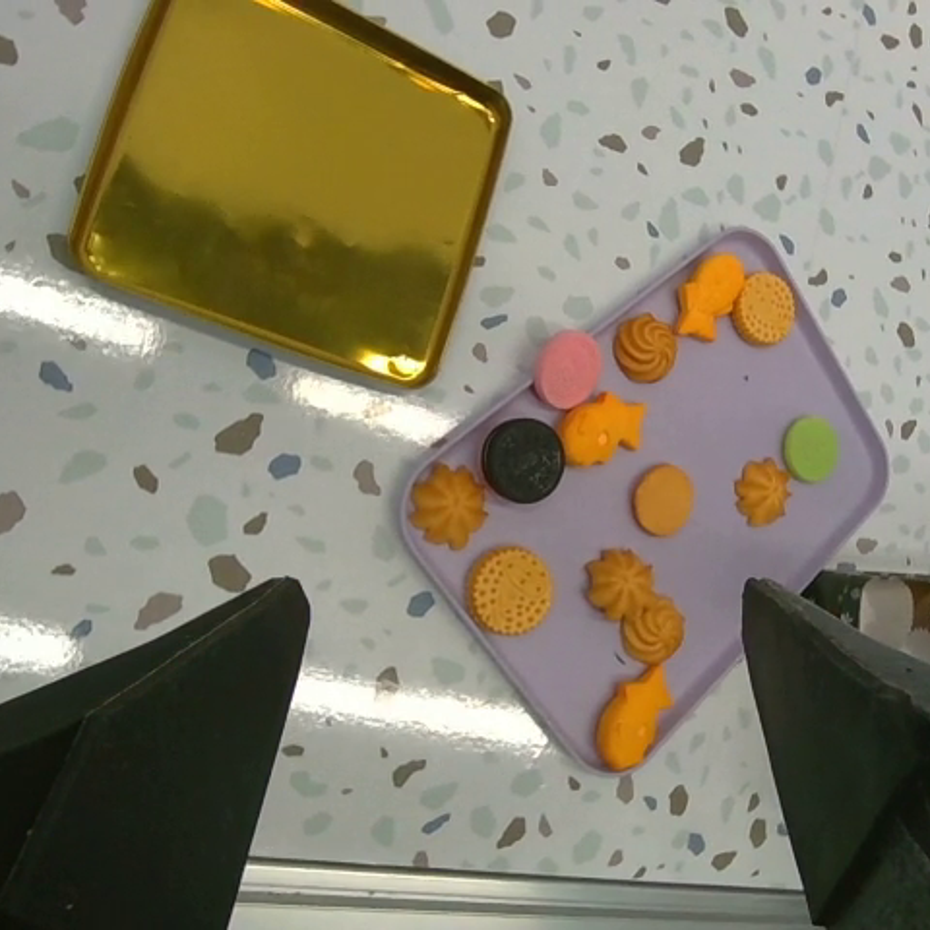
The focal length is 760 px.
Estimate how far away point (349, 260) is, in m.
0.383
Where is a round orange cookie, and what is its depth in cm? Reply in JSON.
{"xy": [663, 493], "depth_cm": 45.4}
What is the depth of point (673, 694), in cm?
46.1
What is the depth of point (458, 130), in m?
0.409
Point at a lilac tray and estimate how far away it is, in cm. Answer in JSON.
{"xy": [719, 411], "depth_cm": 48.1}
